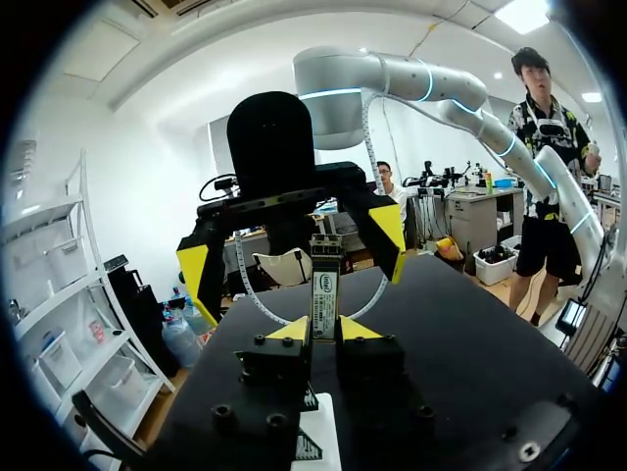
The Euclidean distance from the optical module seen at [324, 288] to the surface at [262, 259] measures 159 cm.
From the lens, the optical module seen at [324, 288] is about 11 cm away.
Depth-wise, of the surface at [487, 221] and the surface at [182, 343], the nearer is the surface at [182, 343].
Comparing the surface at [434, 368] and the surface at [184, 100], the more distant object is the surface at [184, 100].
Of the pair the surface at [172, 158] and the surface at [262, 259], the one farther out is the surface at [172, 158].
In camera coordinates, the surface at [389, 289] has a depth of 50 cm.
